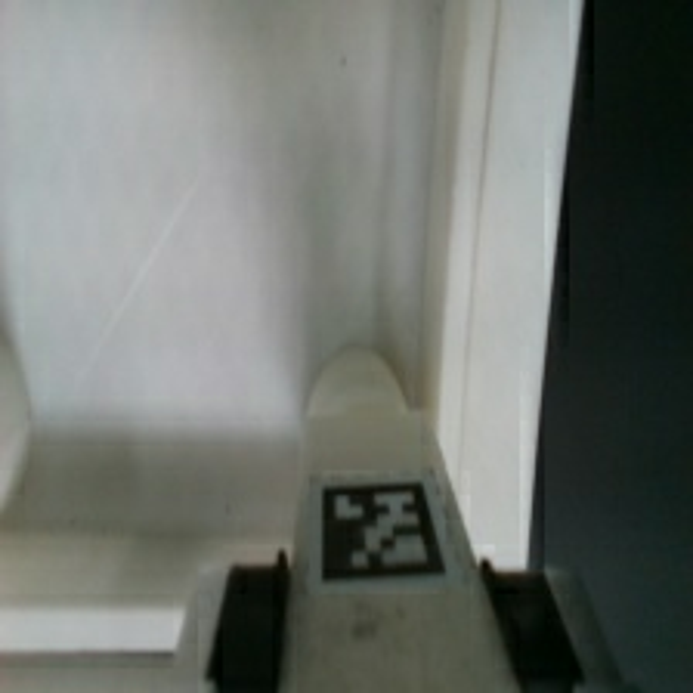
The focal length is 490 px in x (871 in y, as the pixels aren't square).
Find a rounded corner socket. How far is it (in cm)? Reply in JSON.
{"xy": [372, 388], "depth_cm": 12.7}
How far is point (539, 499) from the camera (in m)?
0.164
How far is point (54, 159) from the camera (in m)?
0.138
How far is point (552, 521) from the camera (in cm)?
16.5
